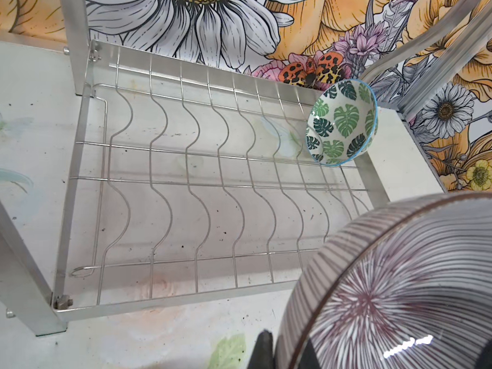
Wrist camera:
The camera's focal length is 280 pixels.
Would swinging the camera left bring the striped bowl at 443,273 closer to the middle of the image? no
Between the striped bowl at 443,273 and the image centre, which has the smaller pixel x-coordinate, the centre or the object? the centre
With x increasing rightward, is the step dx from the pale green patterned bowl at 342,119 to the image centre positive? no
